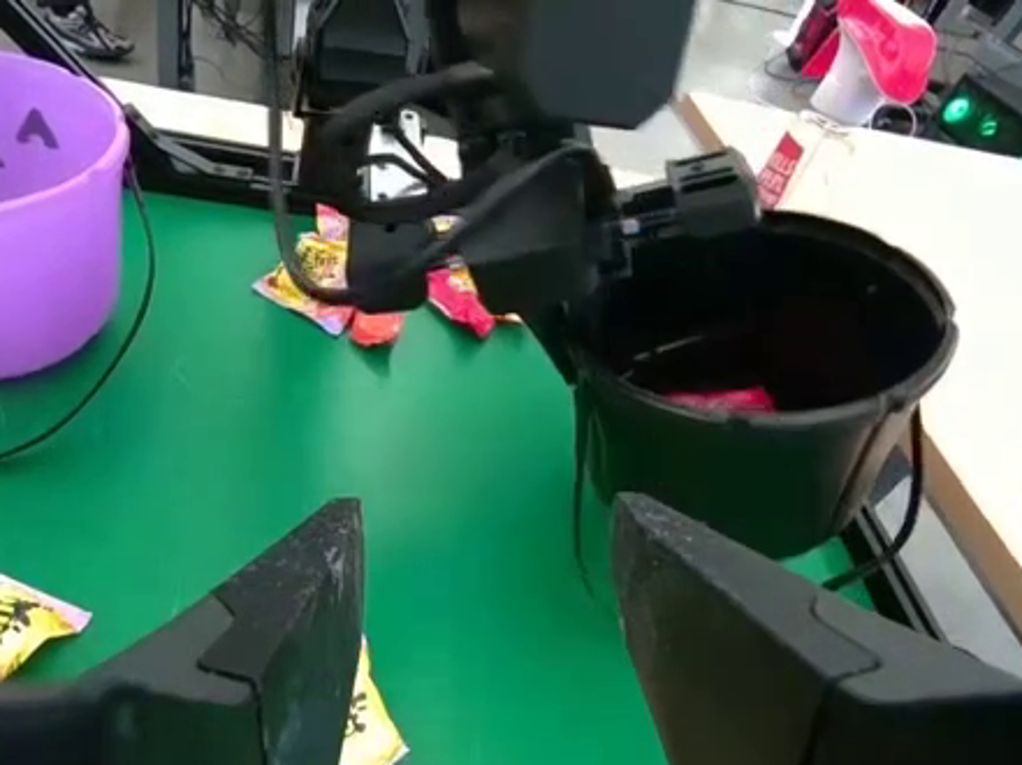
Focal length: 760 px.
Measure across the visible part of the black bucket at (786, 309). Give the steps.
True size ≈ 14.5 cm
Edges: (575, 310), (906, 424)
Apparent size = √((906 - 575)² + (424 - 310)²) = 350 px
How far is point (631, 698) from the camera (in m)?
0.388
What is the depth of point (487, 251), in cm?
29.4
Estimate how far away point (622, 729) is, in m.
0.375
